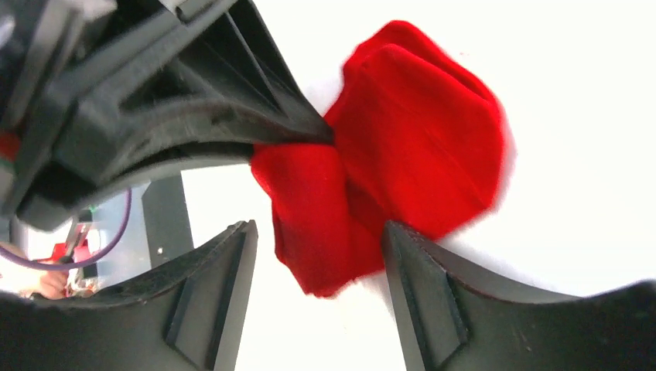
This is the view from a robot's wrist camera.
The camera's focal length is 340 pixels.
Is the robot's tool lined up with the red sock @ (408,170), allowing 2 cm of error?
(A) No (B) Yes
(A) No
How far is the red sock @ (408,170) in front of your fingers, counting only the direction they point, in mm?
13 mm.
